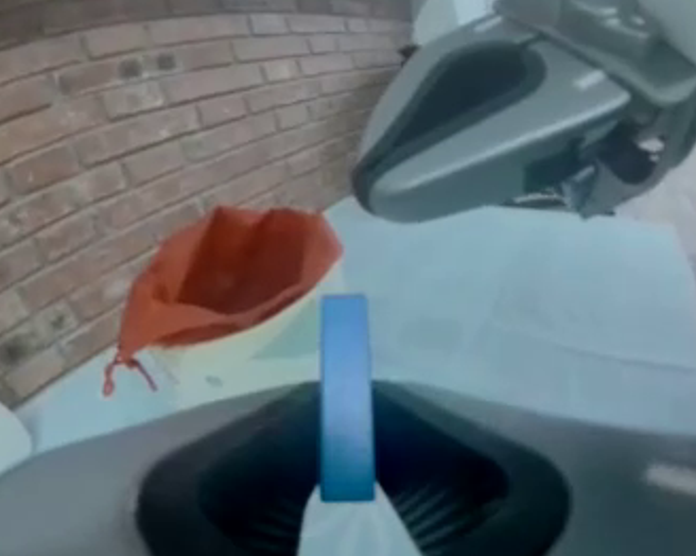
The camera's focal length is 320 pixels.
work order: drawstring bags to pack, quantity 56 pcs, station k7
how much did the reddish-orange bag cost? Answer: i can't tell what it cost from a photo.
From this vantage point, how far off is the spot seen at (228,287) in inches? Return JSON. Answer: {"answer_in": 13}
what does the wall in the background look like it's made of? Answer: it looks like it's made of bricks.
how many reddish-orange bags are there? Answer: there's just one.
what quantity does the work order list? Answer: it lists 56 pcs.
The blue block seen at (346,400) nearer to the lens than the point at (255,58)? Return JSON. Answer: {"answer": true}
